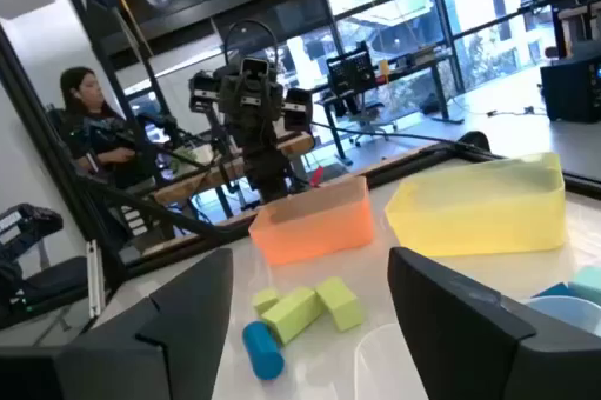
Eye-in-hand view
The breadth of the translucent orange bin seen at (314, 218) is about 18.3 centimeters.
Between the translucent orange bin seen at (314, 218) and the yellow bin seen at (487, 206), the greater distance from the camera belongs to the translucent orange bin.
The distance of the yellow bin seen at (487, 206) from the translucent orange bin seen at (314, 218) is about 22.4 centimeters.
